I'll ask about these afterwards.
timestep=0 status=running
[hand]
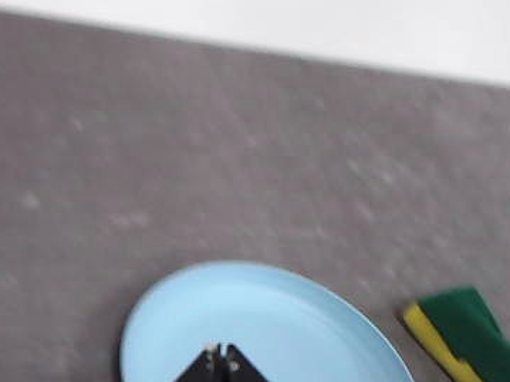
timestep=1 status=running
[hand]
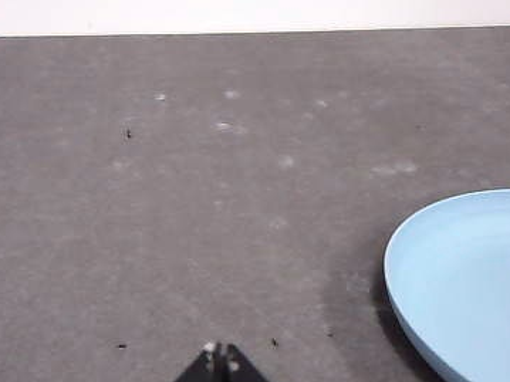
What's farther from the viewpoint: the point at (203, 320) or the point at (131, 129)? That's the point at (131, 129).
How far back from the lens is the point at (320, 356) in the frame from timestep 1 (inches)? Approximately 11.7 inches.
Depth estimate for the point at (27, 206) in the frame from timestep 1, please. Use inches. Maybe 15.9 inches.
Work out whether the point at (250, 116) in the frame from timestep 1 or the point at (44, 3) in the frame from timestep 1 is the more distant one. The point at (44, 3) in the frame from timestep 1 is the more distant one.
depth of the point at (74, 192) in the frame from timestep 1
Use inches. Around 16.6 inches.
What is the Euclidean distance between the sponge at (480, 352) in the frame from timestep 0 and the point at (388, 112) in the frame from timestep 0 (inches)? Estimated: 16.7 inches.
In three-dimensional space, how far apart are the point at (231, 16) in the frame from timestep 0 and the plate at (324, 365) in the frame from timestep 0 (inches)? About 20.0 inches.
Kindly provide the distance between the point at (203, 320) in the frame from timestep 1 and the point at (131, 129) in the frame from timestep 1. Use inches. Around 9.5 inches.
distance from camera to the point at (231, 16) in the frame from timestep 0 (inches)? Close to 32.0 inches.
